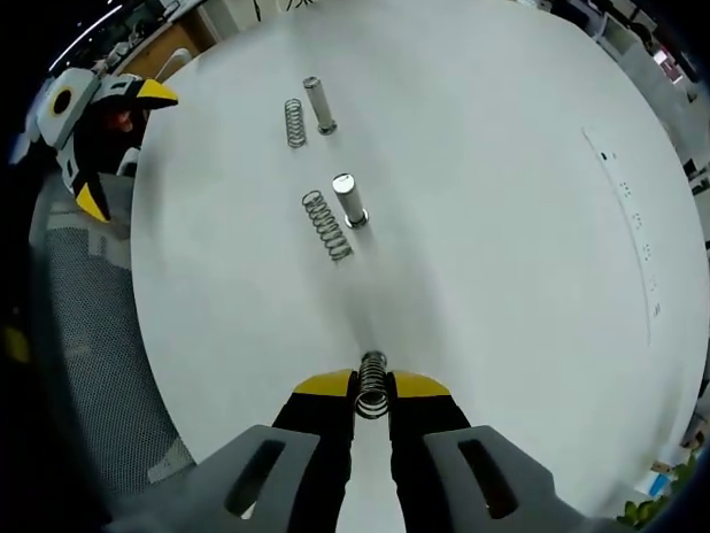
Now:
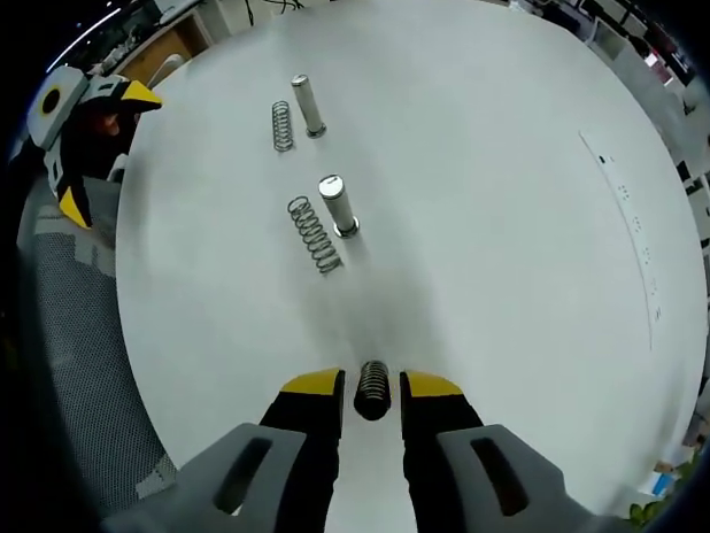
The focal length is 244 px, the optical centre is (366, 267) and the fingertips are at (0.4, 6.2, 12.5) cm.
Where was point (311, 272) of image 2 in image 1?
[324, 260]
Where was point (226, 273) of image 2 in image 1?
[242, 263]
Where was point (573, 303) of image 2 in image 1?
[570, 302]
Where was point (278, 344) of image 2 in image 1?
[292, 331]
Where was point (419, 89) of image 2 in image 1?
[425, 86]
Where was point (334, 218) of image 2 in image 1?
[346, 211]
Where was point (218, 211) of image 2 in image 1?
[234, 204]
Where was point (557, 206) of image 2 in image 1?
[557, 203]
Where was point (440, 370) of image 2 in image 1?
[441, 364]
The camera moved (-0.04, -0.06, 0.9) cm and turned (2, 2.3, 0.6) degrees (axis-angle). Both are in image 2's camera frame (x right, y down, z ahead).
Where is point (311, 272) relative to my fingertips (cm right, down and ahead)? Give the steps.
Same point in image 1: (324, 260)
Lens distortion: small
With the camera's turn undone = (324, 260) rotated by (-2, -2.3, -0.6) degrees = (314, 269)
Shift in x = 314 − 311 = 3 px, too small to triangulate
Depth ≈ 15.3 cm
Right of the camera = (x − centre x) × depth / focal length = (311 − 366) × 15.3 / 244 = -3.4 cm
Down from the camera = (y − centre y) × depth / focal length = (272 − 267) × 15.3 / 244 = 0.3 cm
From the fingertips = (right, down, depth) − fingertips = (-3.4, 0.3, 15.3) − (0.4, 6.2, 12.5) = (-3.8, -5.9, 2.8) cm
Would the fingertips close on that exact spot? no
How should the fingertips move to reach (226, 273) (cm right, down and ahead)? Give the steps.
Same point in image 1: (242, 263)
Lens distortion: too large to triangulate
Depth ≈ 15.6 cm
Right of the camera ≈ -10.1 cm
Down from the camera ≈ 0.5 cm
From the fingertips = (right, down, depth) − fingertips = (-10.1, 0.5, 15.6) − (0.4, 6.2, 12.5) = (-10.5, -5.7, 3.1) cm
Would the fingertips close on that exact spot? no
